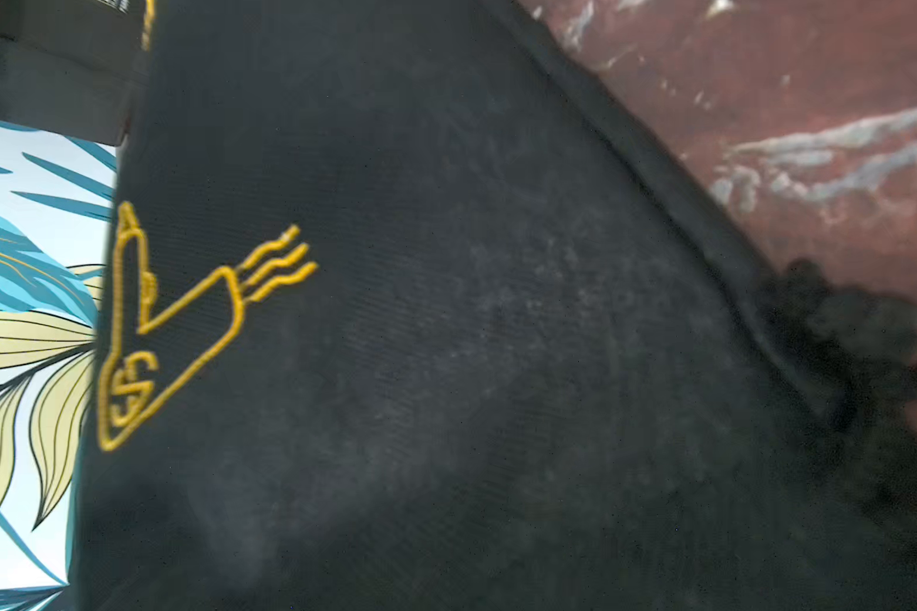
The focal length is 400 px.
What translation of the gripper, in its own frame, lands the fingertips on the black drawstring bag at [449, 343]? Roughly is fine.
left: 1 cm, then up: 5 cm, then forward: 2 cm
